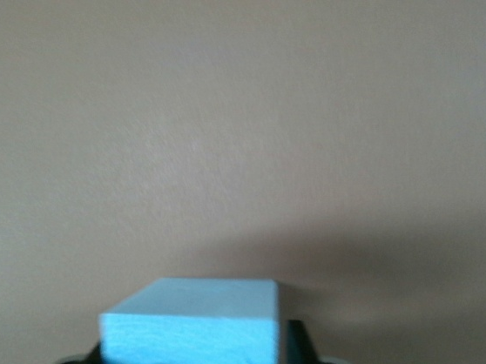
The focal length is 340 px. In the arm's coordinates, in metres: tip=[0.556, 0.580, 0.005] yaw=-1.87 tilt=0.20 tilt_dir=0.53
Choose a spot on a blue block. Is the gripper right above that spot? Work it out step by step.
Blue block: at (189, 348)
Spot straight below the gripper: (212, 333)
Gap right in the picture ≈ 0.002 m
Gap up in the picture ≈ 0.012 m (as if seen from straight overhead; perspective puts the point's pixel below the landing spot)
Picture right, in the arm's axes = (cos(yaw), sin(yaw)) = (cos(-1.87), sin(-1.87)) = (-0.295, -0.956)
Picture up, in the arm's axes = (-sin(yaw), cos(yaw)) = (0.956, -0.295)
Move = gap right * picture right + gap up * picture up = 0.002 * (-0.295, -0.956) + 0.012 * (0.956, -0.295) = (0.011, -0.005) m
Goal = tip + move = (0.556, 0.580) + (0.011, -0.005) = (0.567, 0.575) m
Distance to move = sqrt(0.011^2 + (-0.005)^2) = 0.012 m
Lined up (within 0.02 m)? 0.012 < 0.02, so yes
